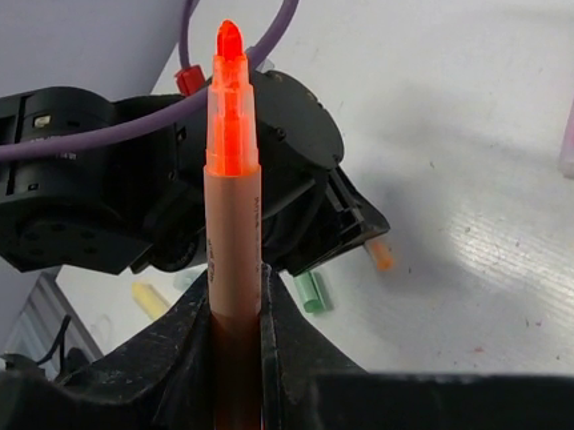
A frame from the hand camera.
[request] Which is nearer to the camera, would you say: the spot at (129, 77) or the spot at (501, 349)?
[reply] The spot at (501, 349) is the nearer one.
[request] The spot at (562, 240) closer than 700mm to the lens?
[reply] yes
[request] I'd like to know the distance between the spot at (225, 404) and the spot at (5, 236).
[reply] Looks like 161mm.
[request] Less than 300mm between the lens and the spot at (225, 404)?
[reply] yes
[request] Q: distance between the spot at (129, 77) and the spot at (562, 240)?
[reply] They're about 656mm apart.
